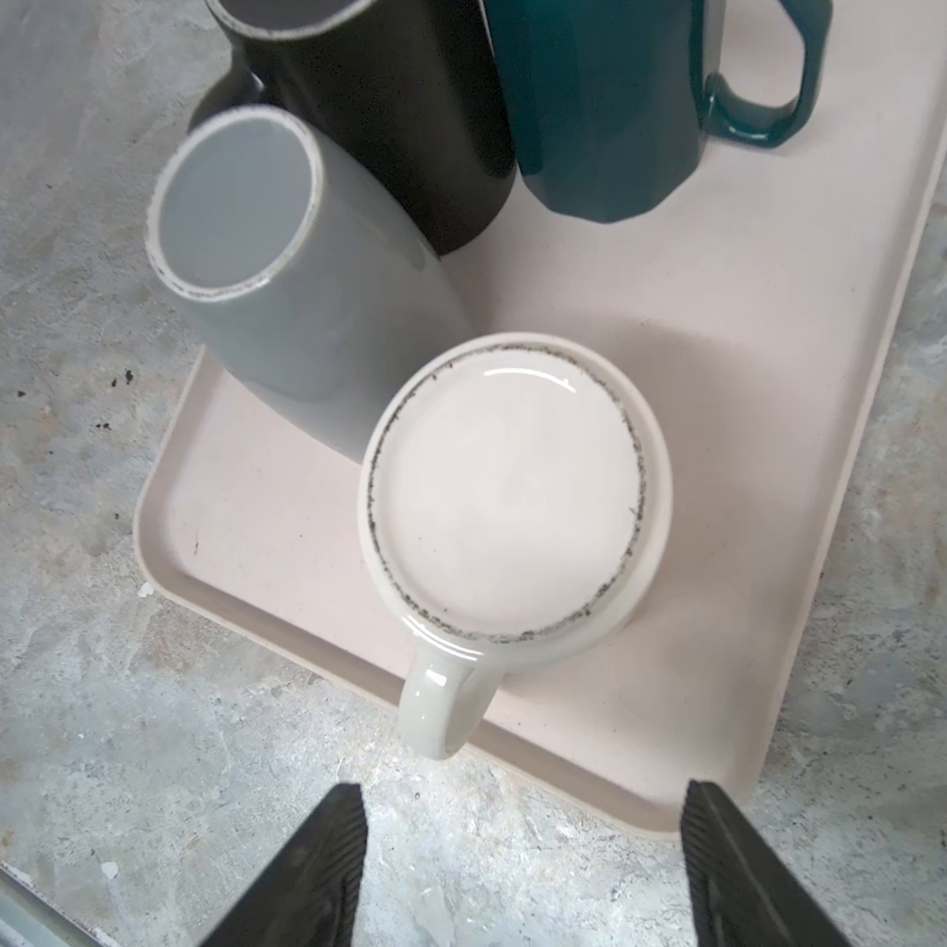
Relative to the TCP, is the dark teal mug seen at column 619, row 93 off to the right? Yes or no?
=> Yes
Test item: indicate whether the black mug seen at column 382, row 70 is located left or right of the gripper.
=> Confirmed: left.
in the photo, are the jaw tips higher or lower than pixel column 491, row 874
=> The jaw tips are higher in the photo.
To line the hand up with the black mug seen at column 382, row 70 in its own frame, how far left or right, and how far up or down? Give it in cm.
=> Move the gripper 4.6 centimeters left and 12.6 centimeters up.
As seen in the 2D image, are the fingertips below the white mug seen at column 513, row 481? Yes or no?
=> Yes.
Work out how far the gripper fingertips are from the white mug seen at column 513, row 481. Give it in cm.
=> Around 6.8 centimeters, I'd say.
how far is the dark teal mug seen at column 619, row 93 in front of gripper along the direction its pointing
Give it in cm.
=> 15.4 centimeters in the pointing direction.
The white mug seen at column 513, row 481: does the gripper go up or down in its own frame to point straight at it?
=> In gripper coordinates, the vertical direction toward the white mug seen at column 513, row 481 is up.
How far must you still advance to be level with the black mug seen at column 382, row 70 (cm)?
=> Estimated 14.1 centimeters.
